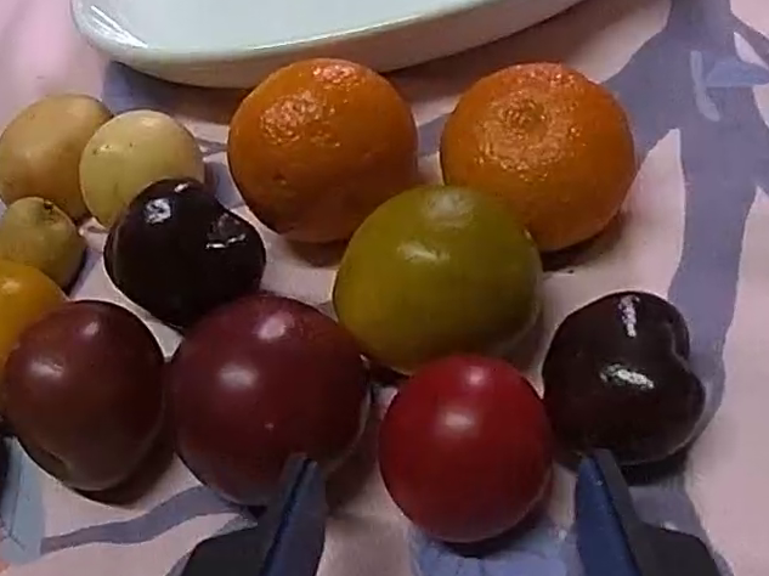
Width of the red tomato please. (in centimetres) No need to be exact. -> 3
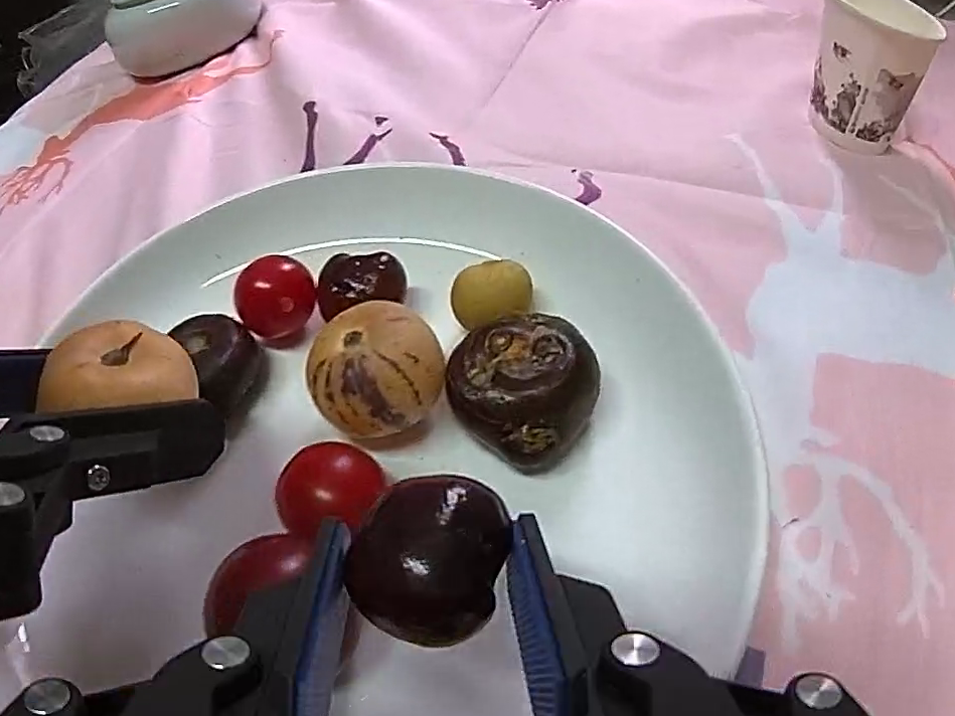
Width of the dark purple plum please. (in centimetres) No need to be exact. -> 3
